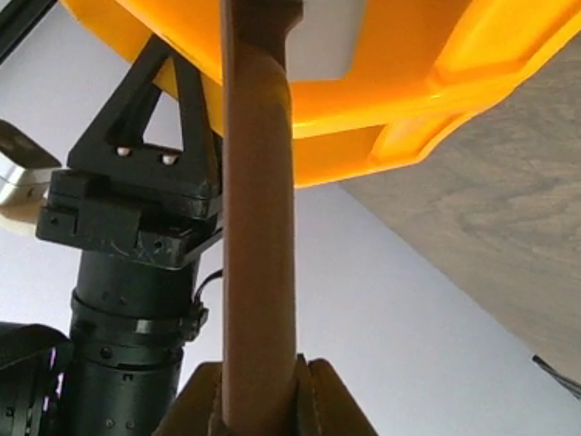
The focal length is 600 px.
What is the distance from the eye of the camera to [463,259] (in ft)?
1.821

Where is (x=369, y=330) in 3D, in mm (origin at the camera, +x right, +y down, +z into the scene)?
(93, 133, 735)

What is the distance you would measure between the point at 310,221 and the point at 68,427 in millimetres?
457

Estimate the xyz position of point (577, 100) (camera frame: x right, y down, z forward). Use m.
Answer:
(0.099, -0.041, 0.211)

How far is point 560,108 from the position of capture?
224 mm

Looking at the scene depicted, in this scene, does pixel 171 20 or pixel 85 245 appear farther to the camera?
pixel 85 245

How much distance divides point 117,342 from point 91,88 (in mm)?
462

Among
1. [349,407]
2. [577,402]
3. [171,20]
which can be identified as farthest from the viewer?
[577,402]

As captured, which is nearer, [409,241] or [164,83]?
[164,83]

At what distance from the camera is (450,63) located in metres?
0.147

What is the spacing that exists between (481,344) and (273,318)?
2.427 feet

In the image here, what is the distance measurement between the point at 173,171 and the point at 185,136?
0.017m

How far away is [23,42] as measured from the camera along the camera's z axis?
64.4 cm

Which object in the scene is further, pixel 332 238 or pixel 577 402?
pixel 577 402

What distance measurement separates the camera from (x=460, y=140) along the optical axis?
0.316 metres

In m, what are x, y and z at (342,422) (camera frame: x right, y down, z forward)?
(0.006, 0.024, 0.072)

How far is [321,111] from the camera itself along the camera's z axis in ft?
0.504

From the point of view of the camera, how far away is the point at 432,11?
0.155 m

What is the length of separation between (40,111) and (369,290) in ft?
1.420

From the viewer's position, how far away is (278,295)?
79mm

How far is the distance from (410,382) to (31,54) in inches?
23.13

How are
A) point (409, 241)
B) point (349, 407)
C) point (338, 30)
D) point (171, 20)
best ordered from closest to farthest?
1. point (349, 407)
2. point (338, 30)
3. point (171, 20)
4. point (409, 241)

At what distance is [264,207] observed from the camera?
8.1 cm
